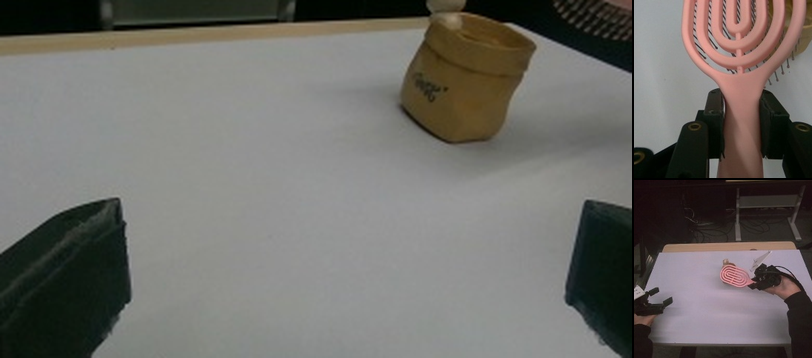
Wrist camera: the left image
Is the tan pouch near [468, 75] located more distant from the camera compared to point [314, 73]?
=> no
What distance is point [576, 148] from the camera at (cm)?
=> Estimated at 38.6 centimetres.
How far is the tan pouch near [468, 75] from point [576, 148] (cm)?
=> Just about 14.3 centimetres.
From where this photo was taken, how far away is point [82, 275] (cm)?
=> Depth: 6.9 centimetres.
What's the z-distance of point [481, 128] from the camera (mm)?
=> 342 millimetres from the camera.
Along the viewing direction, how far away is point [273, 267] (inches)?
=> I'd estimate 8.6 inches.
